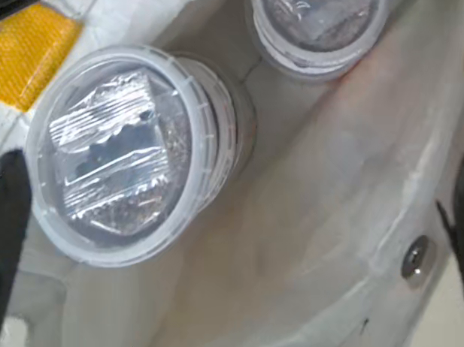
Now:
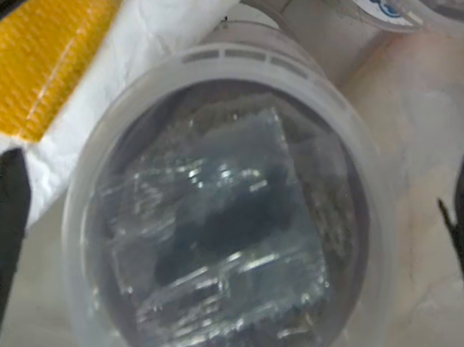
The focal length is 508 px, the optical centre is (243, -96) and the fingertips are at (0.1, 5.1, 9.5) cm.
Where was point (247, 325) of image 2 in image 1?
[122, 198]
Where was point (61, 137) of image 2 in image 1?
[37, 105]
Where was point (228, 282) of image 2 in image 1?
[116, 175]
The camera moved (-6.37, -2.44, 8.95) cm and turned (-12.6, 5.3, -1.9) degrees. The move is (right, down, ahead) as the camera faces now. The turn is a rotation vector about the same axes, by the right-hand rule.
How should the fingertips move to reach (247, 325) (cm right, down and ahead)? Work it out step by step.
In image 1: (122, 198)
Lens distortion: small
Corrected for the turn = (122, 198) rotated by (12.6, -5.3, 1.9) degrees = (78, 65)
Disparity in y = 65 - 325 = -260 px
Pixels from centre = 65 - (-96) = 161 px
Depth = (focal length * move down - pixels from centre * move ahead) / disparity = (508 * (-2.44) - 161 * 8.95) / (-260) = (-1239.52 - 1440.95) / (-260) = -2680.47 / (-260) = 10.3 cm
Right of the camera ≈ 0.1 cm
Down from the camera ≈ 8.0 cm
From the fingertips = (right, down, depth) - fingertips = (0.1, 8.0, 10.3) - (0.1, 5.1, 9.5) = (0.0, 2.9, 0.8) cm
Between the fingers? no
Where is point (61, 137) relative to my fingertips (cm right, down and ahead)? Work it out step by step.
In image 1: (37, 105)
Lens distortion: small
Corrected for the turn = (37, 105) rotated by (12.6, -5.3, 1.9) degrees = (-11, -18)
Disparity in y = -18 - 137 = -155 px
Pixels from centre = -18 - (-96) = 78 px
Depth = (focal length * move down - pixels from centre * move ahead) / disparity = (508 * (-2.44) - 78 * 8.95) / (-155) = (-1239.52 - 698.1) / (-155) = -1937.62 / (-155) = 12.5 cm
Right of the camera ≈ -4.5 cm
Down from the camera ≈ 5.3 cm
From the fingertips = (right, down, depth) - fingertips = (-4.5, 5.3, 12.5) - (0.1, 5.1, 9.5) = (-4.6, 0.2, 3.0) cm
Between the fingers? no
